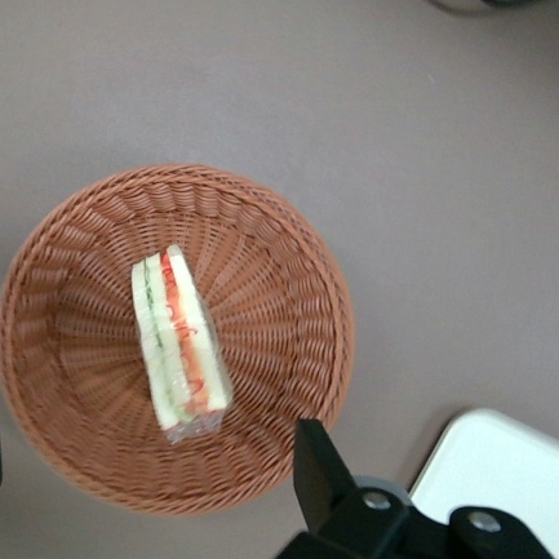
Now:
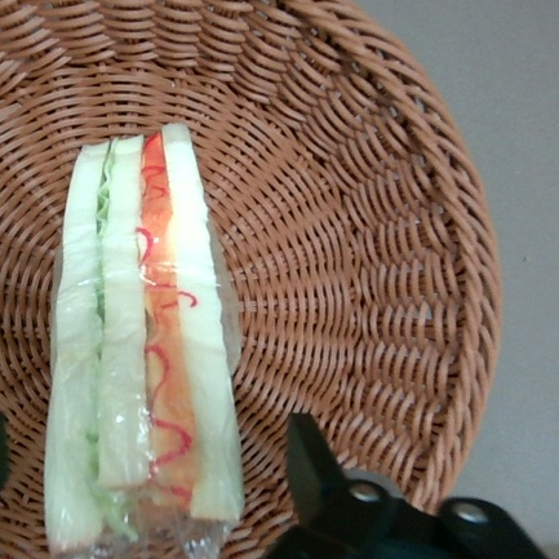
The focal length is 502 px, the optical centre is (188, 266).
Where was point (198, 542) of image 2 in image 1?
[214, 420]
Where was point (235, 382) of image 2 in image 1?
[236, 358]
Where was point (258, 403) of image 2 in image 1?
[249, 364]
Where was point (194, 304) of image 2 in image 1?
[196, 333]
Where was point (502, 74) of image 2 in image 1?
[343, 158]
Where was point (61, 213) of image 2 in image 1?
[129, 295]
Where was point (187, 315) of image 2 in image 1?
[194, 338]
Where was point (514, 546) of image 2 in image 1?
on the gripper
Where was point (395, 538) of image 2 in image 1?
on the gripper
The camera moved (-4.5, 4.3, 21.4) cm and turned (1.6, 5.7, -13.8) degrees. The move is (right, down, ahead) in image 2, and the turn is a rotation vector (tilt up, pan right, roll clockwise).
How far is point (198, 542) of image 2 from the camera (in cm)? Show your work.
Same point in image 1: (214, 420)
Lens distortion: small
Without the rotation = (214, 420) rotated by (-1.6, -5.7, 13.8) degrees = (125, 432)
Disparity in y = 432 - 542 = -110 px
Pixels from centre = 432 - 266 = 166 px
Depth = (focal length * move down - pixels from centre * move ahead) / disparity = (502 * 4.3 - 166 * 21.4) / (-110) = (2158.6 - 3552.4) / (-110) = -1393.8 / (-110) = 12.7 cm
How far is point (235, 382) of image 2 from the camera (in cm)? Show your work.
Same point in image 1: (236, 358)
Lens distortion: small
Without the rotation = (236, 358) rotated by (-1.6, -5.7, 13.8) degrees = (161, 375)
Disparity in x = 161 - 235 = -74 px
Pixels from centre = 161 - 188 = -27 px
Depth = (focal length * move right - pixels from centre * move ahead) / disparity = (502 * (-4.5) - (-27) * 21.4) / (-74) = (-2259 - (-577.8)) / (-74) = -1681.2 / (-74) = 22.7 cm
